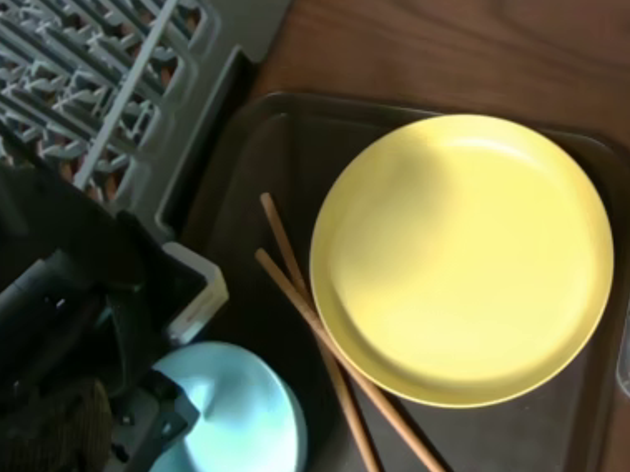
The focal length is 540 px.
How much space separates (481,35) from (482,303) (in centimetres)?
19.9

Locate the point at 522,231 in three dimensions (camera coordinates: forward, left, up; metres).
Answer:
(0.332, -0.132, 0.003)

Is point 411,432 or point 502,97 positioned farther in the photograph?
point 502,97

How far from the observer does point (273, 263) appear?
1.242 feet

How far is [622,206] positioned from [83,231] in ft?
0.97

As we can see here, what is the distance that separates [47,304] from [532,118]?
1.008 ft

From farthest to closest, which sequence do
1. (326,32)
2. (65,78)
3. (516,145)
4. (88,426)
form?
(65,78)
(326,32)
(516,145)
(88,426)

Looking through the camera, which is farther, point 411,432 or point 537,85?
point 537,85

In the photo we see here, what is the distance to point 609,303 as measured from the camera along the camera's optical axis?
0.990 ft

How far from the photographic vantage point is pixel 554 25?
368 millimetres

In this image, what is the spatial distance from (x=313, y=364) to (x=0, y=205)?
23.1cm

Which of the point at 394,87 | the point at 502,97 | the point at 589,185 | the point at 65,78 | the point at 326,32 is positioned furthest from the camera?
the point at 65,78

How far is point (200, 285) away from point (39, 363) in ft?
0.32

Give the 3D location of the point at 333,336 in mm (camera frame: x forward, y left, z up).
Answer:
(339, -12, -63)

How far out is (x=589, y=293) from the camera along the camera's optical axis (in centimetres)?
30.4

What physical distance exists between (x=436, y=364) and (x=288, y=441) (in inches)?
4.17

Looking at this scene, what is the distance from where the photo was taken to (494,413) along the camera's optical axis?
310 millimetres

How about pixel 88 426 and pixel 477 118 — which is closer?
pixel 88 426

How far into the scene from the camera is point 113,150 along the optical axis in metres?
0.36

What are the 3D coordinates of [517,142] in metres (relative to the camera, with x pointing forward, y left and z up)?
(0.340, -0.133, 0.061)

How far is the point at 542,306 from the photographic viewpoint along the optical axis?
0.32 meters

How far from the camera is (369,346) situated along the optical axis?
0.35m

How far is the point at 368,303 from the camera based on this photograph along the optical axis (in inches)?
13.97
